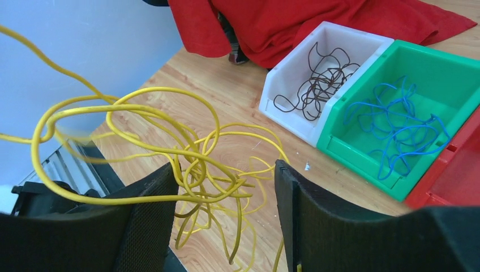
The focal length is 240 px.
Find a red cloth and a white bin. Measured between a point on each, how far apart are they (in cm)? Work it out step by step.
Red cloth: pixel (272, 24), depth ≈ 43.1 cm
White bin: pixel (364, 45), depth ≈ 36.6 cm
Difference across the image ≈ 14.4 cm
Depth difference = 43.1 − 36.6 = 6.5 cm
Distance = √(difference across the image² + depth difference²) = √(14.4² + 6.5²) = 15.8 cm
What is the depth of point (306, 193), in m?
0.09
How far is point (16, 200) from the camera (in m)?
0.30
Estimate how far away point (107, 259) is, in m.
0.07
